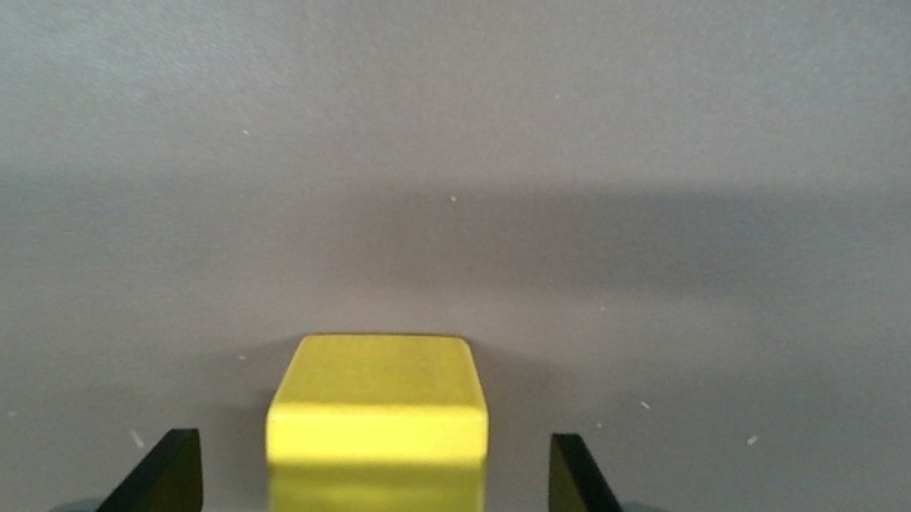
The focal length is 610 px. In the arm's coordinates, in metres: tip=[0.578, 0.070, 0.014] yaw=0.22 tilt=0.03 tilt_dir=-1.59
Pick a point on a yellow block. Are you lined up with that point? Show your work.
Yellow block: pixel (377, 417)
Spot straight below the gripper: (381, 448)
Error right in the picture ≈ 0.001 m
Error up in the picture ≈ 0.020 m
Picture right, in the arm's axes = (cos(yaw), sin(yaw)) = (cos(0.22), sin(0.22)) = (0.976, 0.218)
Picture up, in the arm's axes = (-sin(yaw), cos(yaw)) = (-0.218, 0.976)
Move = error right · picture right + error up · picture up = 0.001 · (0.976, 0.218) + 0.020 · (-0.218, 0.976) = (-0.003, 0.020) m
Goal = tip + move = (0.578, 0.070) + (-0.003, 0.020) = (0.575, 0.090) m
Length of the move = √((-0.003)² + 0.020²) = 0.02022 m
Lined up (within 0.02 m)? 0.02022 ≥ 0.02, so no
